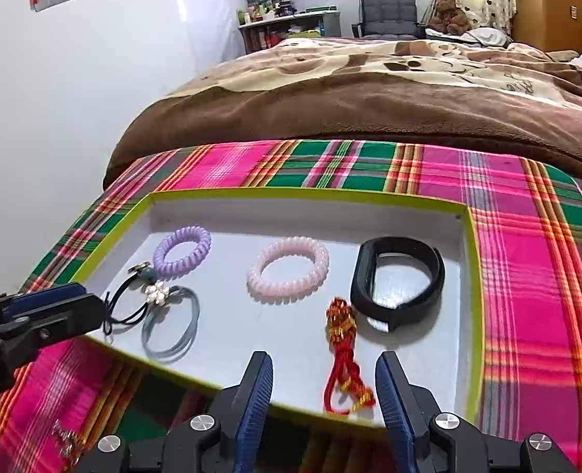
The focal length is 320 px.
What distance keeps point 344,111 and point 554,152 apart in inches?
17.73

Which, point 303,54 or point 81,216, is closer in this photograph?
point 81,216

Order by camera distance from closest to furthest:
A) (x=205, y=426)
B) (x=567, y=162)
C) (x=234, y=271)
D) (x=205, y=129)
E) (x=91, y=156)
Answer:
(x=205, y=426)
(x=234, y=271)
(x=567, y=162)
(x=205, y=129)
(x=91, y=156)

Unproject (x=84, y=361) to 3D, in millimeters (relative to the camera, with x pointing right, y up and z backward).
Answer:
(-160, -86, -192)

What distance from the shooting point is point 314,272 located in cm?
20.5

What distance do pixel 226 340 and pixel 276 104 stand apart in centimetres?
65.4

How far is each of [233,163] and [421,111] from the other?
434mm

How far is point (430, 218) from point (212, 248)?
0.168 meters

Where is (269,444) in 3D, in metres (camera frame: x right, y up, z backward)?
(-0.013, -0.100, -0.132)

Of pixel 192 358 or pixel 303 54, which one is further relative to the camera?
pixel 303 54

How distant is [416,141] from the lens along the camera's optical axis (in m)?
0.581

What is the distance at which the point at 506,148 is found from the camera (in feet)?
1.652

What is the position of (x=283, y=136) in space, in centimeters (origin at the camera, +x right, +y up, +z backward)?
(-1.9, 22.0, -67.9)

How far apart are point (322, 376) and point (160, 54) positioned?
2093 mm

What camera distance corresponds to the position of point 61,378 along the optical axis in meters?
0.183

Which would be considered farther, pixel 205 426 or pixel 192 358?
pixel 192 358

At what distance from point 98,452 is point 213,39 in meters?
2.578

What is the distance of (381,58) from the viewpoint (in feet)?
3.167

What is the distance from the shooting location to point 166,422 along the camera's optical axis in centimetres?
14.9

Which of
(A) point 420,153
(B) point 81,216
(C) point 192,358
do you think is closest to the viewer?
(C) point 192,358

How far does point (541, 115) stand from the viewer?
526 mm

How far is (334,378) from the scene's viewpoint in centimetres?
15.0

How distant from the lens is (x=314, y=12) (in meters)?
2.137
